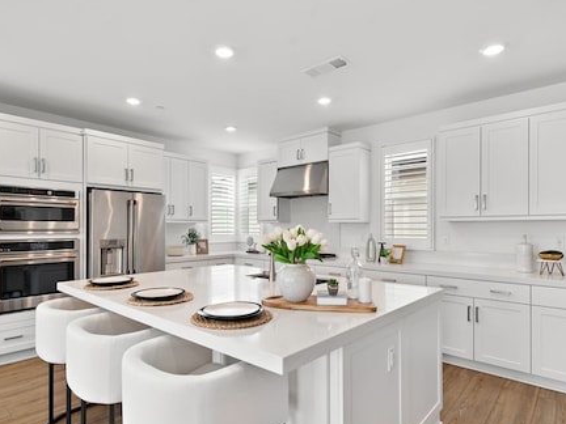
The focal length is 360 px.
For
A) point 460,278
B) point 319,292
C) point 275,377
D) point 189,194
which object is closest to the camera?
point 275,377

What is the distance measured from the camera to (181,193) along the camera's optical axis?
507cm

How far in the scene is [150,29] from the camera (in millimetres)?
2401

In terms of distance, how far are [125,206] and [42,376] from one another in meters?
1.92

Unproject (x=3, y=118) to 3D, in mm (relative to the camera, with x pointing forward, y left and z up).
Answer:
(3319, 2635, 875)

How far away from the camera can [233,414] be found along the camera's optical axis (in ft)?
3.85

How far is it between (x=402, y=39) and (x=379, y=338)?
2049 millimetres

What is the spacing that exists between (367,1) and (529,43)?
1.37 m

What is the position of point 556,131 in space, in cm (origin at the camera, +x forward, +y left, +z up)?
(321, -232, 68)

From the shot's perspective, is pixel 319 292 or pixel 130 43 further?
pixel 130 43

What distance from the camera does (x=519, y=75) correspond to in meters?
3.23

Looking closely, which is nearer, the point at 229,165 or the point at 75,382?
the point at 75,382

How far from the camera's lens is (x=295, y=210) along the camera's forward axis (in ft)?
17.9

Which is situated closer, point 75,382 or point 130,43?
point 75,382

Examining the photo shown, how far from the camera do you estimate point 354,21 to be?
2358 millimetres

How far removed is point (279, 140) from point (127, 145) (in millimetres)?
2049

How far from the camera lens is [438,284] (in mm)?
3528

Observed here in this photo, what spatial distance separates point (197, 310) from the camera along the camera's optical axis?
5.60 feet

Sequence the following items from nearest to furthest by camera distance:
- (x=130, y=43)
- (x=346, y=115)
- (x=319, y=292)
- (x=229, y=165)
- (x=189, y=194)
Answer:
(x=319, y=292)
(x=130, y=43)
(x=346, y=115)
(x=189, y=194)
(x=229, y=165)

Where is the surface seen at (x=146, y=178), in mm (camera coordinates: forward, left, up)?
(4472, 1729, 412)

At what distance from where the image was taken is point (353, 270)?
76.5 inches

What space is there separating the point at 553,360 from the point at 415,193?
6.66 feet

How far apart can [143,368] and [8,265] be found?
9.66ft
